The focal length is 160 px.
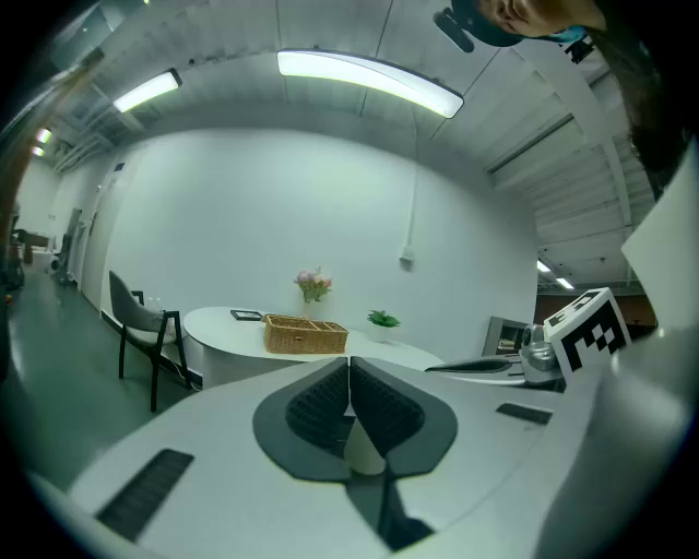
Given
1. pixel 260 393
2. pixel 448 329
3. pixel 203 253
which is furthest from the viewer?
pixel 448 329

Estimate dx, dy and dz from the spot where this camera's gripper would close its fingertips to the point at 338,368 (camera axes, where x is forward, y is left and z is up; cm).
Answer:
(-1.9, 1.5, 0.0)

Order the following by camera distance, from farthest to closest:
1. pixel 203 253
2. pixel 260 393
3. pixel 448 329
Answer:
1. pixel 448 329
2. pixel 203 253
3. pixel 260 393

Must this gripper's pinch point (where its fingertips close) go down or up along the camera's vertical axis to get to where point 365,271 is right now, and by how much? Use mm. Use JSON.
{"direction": "up", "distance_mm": 104}

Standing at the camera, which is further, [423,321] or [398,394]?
[423,321]

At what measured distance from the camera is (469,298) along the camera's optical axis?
1269 mm

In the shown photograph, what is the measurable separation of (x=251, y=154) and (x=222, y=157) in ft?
0.957

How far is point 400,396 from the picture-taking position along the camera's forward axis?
0.197 ft

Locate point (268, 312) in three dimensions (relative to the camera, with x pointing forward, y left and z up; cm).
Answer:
(94.7, 50.2, -21.2)

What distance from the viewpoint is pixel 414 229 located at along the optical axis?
1.209 m

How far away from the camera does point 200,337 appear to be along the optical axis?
1.337 feet

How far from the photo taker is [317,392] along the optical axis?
68mm

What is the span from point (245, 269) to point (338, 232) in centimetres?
69.4

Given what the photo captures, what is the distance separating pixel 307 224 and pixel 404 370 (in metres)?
1.145

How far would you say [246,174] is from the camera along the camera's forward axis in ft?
3.442

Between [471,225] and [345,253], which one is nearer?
[345,253]

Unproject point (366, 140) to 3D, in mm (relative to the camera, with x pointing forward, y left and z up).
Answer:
(1197, -147, 1217)

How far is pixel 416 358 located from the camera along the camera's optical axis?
0.766m

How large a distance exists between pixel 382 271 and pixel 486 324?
1.206 m

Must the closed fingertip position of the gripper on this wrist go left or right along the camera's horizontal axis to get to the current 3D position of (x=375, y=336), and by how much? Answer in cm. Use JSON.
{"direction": "right", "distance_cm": 14.2}

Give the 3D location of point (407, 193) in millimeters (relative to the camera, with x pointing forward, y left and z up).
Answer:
(1219, -475, 693)

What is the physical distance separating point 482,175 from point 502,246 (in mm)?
842

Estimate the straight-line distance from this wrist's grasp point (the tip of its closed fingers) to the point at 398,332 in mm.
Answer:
1148

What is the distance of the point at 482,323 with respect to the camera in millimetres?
1288

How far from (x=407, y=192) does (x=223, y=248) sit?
1480mm

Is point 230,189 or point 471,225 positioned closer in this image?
point 230,189

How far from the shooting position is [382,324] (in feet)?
3.016
